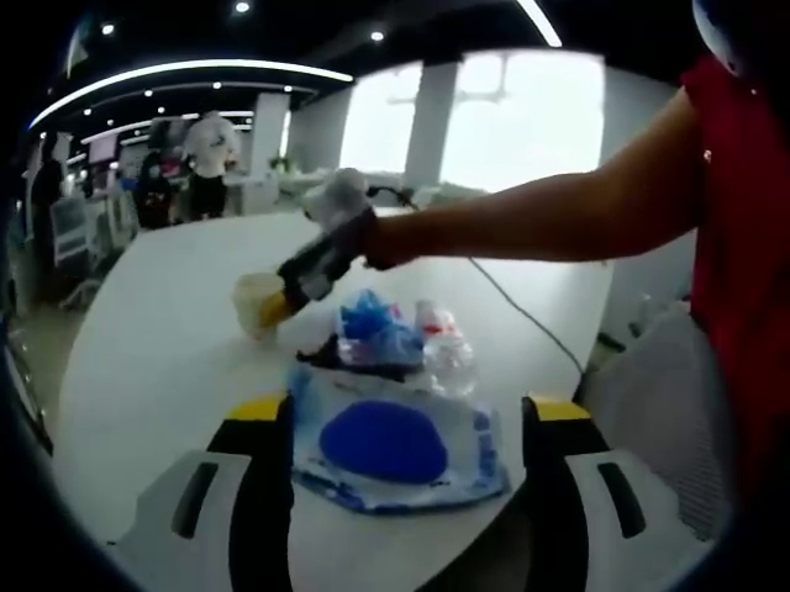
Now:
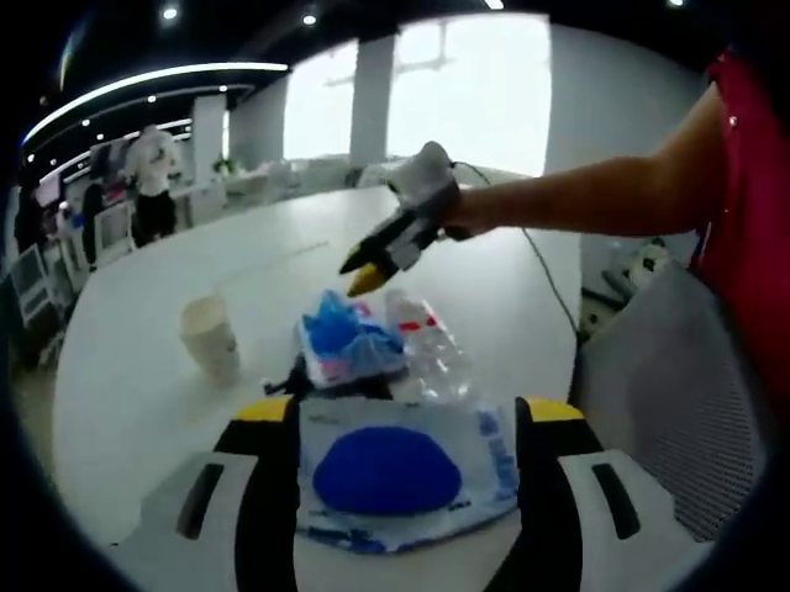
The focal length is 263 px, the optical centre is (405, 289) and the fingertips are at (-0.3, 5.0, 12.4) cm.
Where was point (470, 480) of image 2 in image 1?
[456, 464]
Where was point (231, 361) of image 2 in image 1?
[273, 330]
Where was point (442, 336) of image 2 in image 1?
[459, 341]
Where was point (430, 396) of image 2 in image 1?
[438, 391]
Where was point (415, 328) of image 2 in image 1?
[437, 332]
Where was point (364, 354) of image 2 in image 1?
[389, 346]
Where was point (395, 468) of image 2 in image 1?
[394, 439]
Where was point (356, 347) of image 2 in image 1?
[383, 339]
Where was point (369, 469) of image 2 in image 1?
[372, 435]
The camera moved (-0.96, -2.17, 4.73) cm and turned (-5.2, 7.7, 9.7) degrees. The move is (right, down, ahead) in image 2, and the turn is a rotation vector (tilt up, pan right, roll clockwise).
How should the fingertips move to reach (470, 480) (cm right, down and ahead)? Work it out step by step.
In image 1: (456, 464)
Lens distortion: too large to triangulate
Depth ≈ 16.3 cm
Right of the camera ≈ 5.2 cm
Down from the camera ≈ 15.1 cm
From the fingertips = (right, down, depth) - fingertips = (5.2, 15.1, 16.3) - (-0.3, 5.0, 12.4) = (5.5, 10.1, 3.9) cm
Between the fingers? no
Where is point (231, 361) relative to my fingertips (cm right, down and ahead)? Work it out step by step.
In image 1: (273, 330)
Lens distortion: too large to triangulate
Depth ≈ 23.1 cm
Right of the camera ≈ -18.9 cm
Down from the camera ≈ 7.8 cm
From the fingertips = (right, down, depth) - fingertips = (-18.9, 7.8, 23.1) - (-0.3, 5.0, 12.4) = (-18.6, 2.8, 10.7) cm
Between the fingers? no
